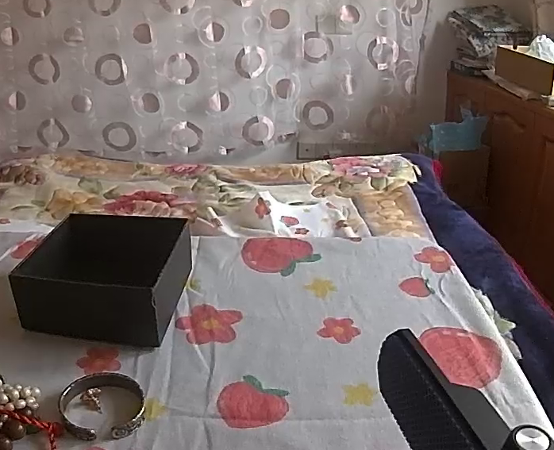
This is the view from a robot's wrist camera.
Q: Report the depth value at the point at column 134, row 68.
(A) 4081 millimeters
(B) 2063 millimeters
A: (B) 2063 millimeters
Q: Depth of the point at column 271, row 283 from the viewer?
(A) 466 millimeters
(B) 1108 millimeters
(C) 302 millimeters
(D) 719 millimeters
A: (A) 466 millimeters
Q: The point at column 339, row 121 and the point at column 374, row 385: which one is nearer to the camera?
(A) the point at column 374, row 385
(B) the point at column 339, row 121
A: (A) the point at column 374, row 385
Q: Quick one: depth of the point at column 251, row 270?
(A) 488 millimeters
(B) 304 millimeters
A: (A) 488 millimeters
Q: how far between the point at column 324, row 51 and the point at column 251, row 270
(A) 1847 millimeters
(B) 2846 millimeters
A: (A) 1847 millimeters
